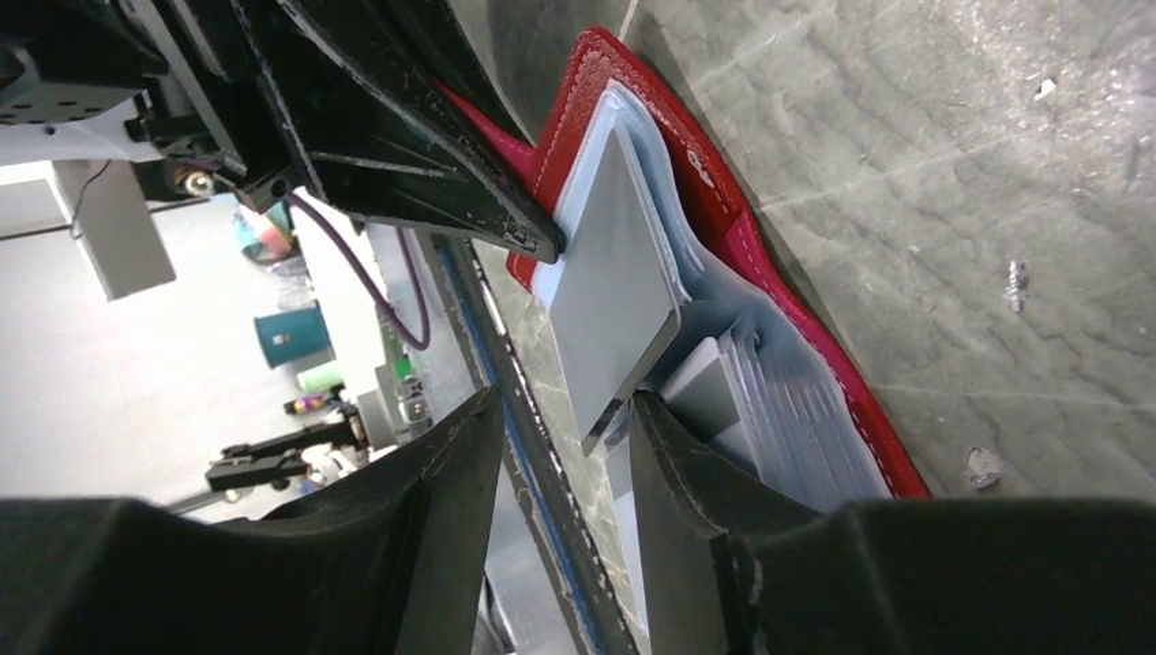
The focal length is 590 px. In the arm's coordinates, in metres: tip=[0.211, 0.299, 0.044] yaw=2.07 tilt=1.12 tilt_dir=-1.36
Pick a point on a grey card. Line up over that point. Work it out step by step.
Grey card: pixel (614, 273)
Going straight down, the gripper lands at: (607, 385)
Error right in the picture ≈ -0.008 m
Error up in the picture ≈ 0.026 m
Picture right, in the arm's axes = (cos(yaw), sin(yaw)) = (cos(2.07), sin(2.07)) = (-0.479, 0.878)
Picture up, in the arm's axes = (-sin(yaw), cos(yaw)) = (-0.878, -0.479)
Move = error right * picture right + error up * picture up = -0.008 * (-0.479, 0.878) + 0.026 * (-0.878, -0.479) = (-0.019, -0.019) m
New position = tip + move = (0.211, 0.299) + (-0.019, -0.019) = (0.192, 0.280) m
Length of the move = sqrt((-0.019)^2 + (-0.019)^2) = 0.027 m
Lined up already (within 0.02 m)? 0.027 >= 0.02, so no
